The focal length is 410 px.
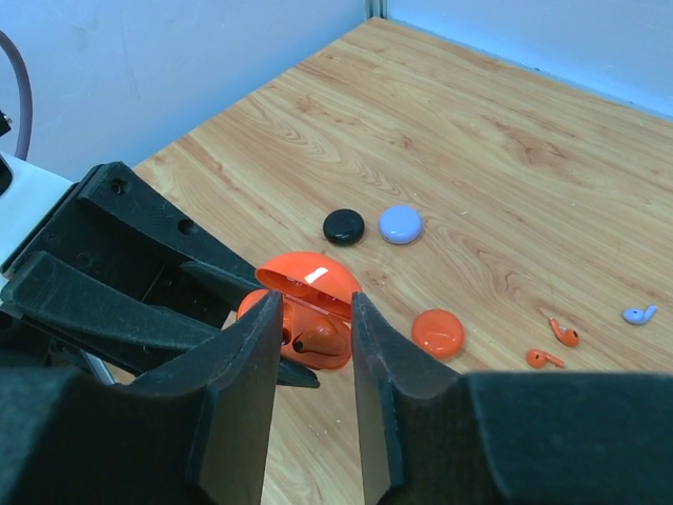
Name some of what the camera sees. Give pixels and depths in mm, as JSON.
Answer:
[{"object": "lilac disc", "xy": [400, 224], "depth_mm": 467}, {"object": "case", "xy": [314, 316], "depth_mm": 160}, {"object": "black disc", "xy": [344, 226], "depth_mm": 477}, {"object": "orange earbud", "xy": [319, 339], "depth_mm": 157}, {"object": "lilac earbud", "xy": [636, 314], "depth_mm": 381}, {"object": "orange disc", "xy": [436, 330], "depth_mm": 386}]

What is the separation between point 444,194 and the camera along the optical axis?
0.51 metres

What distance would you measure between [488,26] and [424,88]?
0.17m

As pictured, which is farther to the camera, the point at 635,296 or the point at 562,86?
the point at 562,86

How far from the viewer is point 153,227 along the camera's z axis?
0.18 meters

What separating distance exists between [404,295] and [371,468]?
35.6 centimetres

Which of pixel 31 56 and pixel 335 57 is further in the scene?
pixel 335 57

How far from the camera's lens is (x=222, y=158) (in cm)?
60.6

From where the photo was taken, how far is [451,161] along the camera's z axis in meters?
0.54

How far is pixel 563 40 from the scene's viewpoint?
0.60 meters

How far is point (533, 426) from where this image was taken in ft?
0.10

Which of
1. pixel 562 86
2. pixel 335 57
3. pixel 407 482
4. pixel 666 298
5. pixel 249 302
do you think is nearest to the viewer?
pixel 407 482

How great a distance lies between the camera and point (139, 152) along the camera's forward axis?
65.1 cm

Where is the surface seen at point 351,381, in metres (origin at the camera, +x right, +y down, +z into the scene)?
(0.017, 0.125, 0.390)

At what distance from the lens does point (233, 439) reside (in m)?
0.08

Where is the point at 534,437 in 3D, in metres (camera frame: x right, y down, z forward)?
(0.016, 0.014, 0.031)

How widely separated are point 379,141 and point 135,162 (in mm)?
392

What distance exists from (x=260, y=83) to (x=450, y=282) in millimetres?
517
